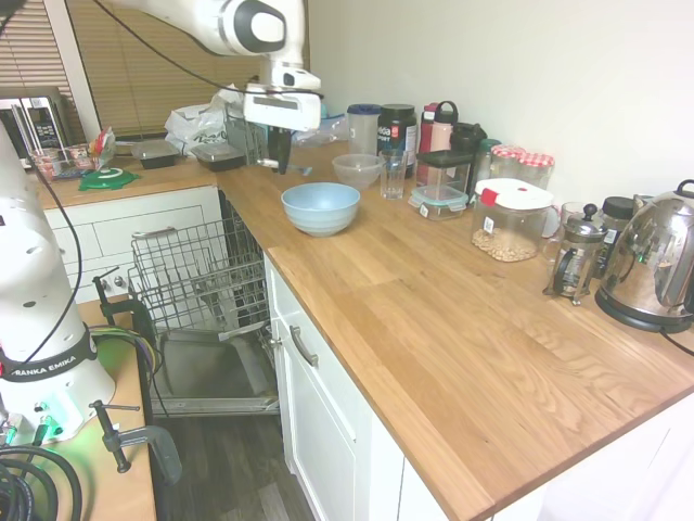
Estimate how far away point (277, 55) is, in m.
0.815
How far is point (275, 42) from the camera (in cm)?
77.3
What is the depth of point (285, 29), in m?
0.781
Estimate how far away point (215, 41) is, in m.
0.791
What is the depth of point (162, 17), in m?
0.738
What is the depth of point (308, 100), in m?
0.819
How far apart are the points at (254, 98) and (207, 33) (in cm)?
15.9
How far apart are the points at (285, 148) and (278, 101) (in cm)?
9.5
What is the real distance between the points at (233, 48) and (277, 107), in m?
0.140
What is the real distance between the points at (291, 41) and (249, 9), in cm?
10.7
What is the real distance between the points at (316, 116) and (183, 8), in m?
0.296
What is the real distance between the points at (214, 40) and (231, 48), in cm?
4.2
